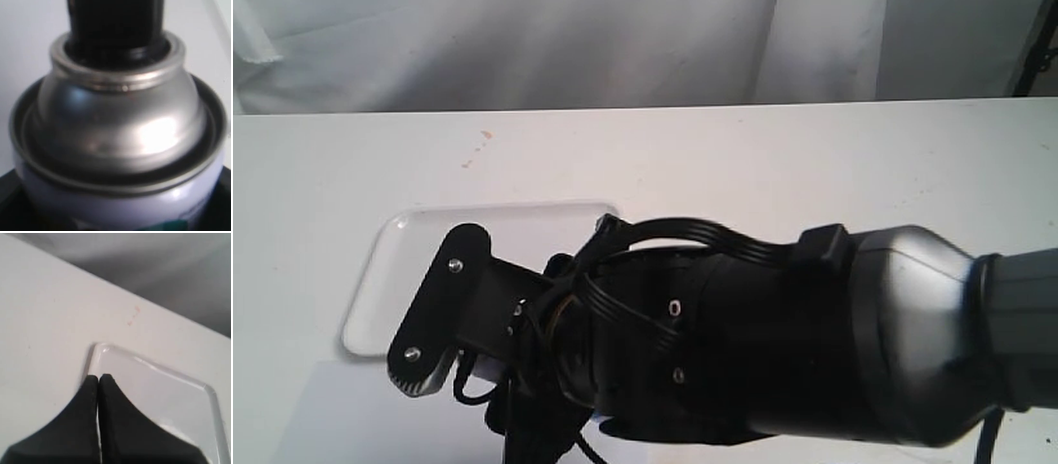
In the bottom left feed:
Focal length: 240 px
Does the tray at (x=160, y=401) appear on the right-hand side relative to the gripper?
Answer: yes
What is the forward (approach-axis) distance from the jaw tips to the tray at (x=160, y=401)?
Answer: 25.4 cm
